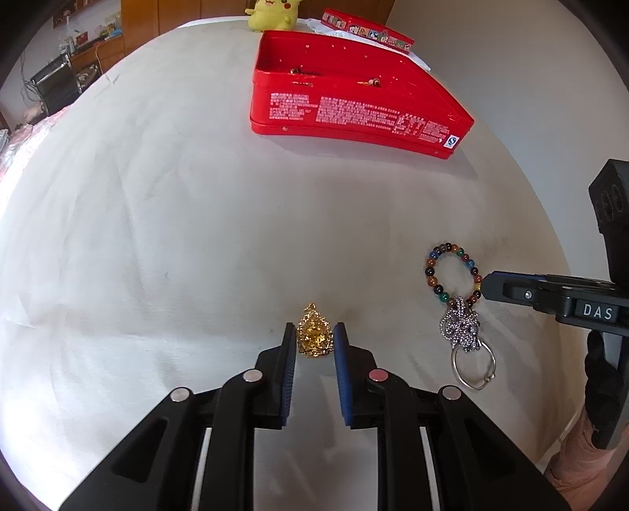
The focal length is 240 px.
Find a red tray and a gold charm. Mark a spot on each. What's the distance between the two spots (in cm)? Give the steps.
Red tray: pixel (309, 78), depth ≈ 15.5 cm
Gold charm: pixel (315, 341), depth ≈ 12.2 cm
Difference in the image plane ≈ 19.5 cm
Depth difference = 15.5 − 12.2 = 3.3 cm
Total distance = √(difference in the image plane² + depth difference²) = √(19.5² + 3.3²) = 19.8 cm
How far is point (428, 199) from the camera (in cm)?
21.3
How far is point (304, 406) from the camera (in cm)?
12.2
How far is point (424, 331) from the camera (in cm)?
15.6
